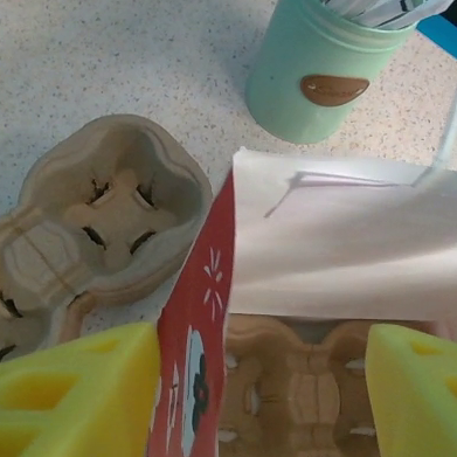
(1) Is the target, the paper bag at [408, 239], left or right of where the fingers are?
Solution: right
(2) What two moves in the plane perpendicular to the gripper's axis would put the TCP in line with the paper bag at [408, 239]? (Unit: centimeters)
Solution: right by 5.6 and down by 2.7
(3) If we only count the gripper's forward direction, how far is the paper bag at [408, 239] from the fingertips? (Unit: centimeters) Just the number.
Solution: 8.0
